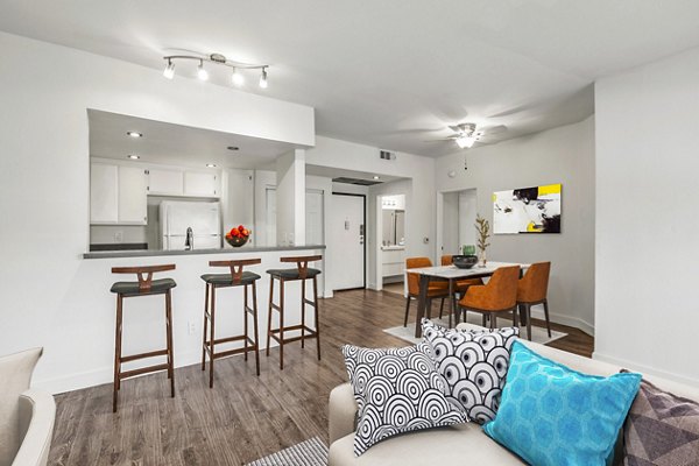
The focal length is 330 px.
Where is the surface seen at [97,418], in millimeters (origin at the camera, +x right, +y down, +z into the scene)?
(-1678, 1236, 2189)

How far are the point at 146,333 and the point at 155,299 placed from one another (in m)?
0.29

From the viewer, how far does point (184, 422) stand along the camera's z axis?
215cm

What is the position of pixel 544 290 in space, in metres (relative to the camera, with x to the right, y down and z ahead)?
(2.29, 0.68, 3.86)

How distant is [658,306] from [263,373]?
134 inches

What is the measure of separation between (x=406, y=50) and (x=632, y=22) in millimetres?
1541

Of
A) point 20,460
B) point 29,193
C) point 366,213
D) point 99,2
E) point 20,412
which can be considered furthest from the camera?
point 366,213

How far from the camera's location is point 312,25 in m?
2.30

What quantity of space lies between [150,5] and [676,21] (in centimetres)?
351

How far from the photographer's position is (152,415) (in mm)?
2230

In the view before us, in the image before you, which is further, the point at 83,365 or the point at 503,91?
the point at 503,91

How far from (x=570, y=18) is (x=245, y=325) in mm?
3545

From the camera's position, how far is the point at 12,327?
2398mm

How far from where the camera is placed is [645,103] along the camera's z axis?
2.85 meters

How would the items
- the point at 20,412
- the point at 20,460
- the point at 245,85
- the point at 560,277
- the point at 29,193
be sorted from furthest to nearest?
the point at 560,277
the point at 245,85
the point at 29,193
the point at 20,412
the point at 20,460

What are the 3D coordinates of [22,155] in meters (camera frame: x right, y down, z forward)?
(-2.41, -0.57, 2.43)

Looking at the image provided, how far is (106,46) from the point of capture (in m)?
2.54

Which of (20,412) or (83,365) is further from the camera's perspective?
(83,365)

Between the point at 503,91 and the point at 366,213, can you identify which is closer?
the point at 503,91

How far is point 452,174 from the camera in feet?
19.8

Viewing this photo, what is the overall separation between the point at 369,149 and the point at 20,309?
4648mm

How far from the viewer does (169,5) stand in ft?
6.82

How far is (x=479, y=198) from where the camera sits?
555 cm
